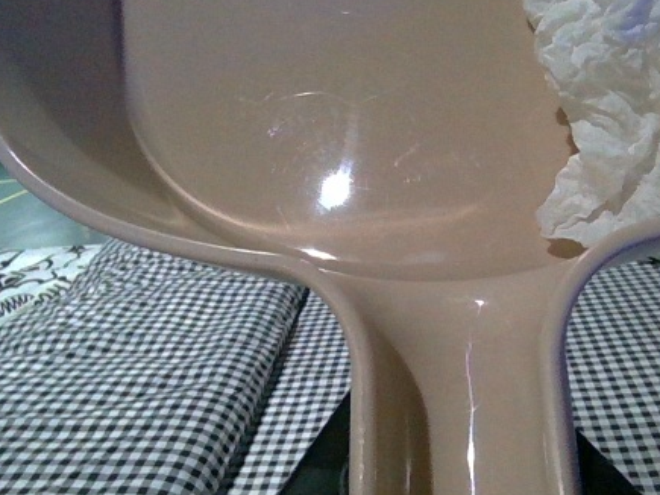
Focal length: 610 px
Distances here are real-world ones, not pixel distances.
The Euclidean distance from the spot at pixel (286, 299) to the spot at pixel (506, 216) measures 91.5 centimeters.
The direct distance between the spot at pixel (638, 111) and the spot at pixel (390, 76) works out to 6.7 centimeters.
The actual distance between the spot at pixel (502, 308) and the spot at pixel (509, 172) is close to 6.3 centimeters.
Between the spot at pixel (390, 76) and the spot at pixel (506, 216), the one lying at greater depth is the spot at pixel (390, 76).
